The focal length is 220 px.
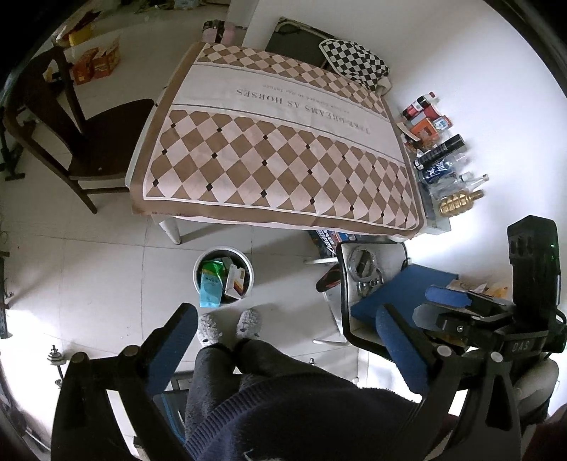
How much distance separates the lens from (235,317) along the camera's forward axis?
1063 millimetres

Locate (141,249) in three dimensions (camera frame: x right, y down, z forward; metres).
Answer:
(-0.743, 0.042, 0.950)

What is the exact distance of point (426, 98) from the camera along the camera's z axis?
71.9 centimetres

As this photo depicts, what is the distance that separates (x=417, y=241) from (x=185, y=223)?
3.958ft

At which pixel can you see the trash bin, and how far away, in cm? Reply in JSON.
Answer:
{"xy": [222, 281], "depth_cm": 83.7}

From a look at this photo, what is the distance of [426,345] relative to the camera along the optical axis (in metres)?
0.07

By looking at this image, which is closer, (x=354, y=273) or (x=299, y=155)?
(x=299, y=155)

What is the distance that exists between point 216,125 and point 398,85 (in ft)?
4.10

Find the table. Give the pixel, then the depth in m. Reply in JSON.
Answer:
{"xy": [276, 156], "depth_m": 0.499}

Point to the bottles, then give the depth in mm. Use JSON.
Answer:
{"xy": [437, 156], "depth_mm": 636}

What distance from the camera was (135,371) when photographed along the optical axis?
0.06 meters

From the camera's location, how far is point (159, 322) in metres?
0.91

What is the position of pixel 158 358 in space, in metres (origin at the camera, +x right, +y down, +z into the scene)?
(-0.051, 0.047, 0.068)

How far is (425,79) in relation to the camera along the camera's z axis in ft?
2.54

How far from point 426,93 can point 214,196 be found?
4.047 ft

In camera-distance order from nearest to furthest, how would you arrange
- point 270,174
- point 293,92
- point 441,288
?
point 441,288 < point 270,174 < point 293,92

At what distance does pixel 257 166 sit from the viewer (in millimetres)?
473

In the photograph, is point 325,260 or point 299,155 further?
point 325,260

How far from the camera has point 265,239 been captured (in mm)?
1218

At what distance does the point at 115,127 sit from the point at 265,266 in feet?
3.43
